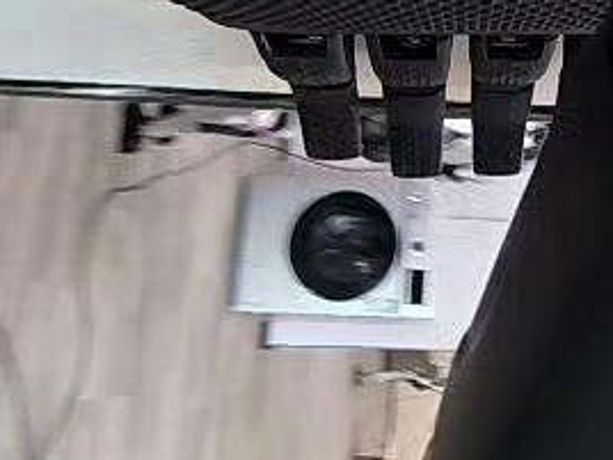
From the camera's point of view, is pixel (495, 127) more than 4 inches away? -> Yes.
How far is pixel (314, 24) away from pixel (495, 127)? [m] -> Approximately 0.073 meters.
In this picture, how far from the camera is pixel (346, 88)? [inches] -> Approximately 6.0 inches.
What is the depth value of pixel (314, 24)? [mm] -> Approximately 92 millimeters.
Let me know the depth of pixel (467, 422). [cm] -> Approximately 7.5 centimeters.
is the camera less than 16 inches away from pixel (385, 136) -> Yes.
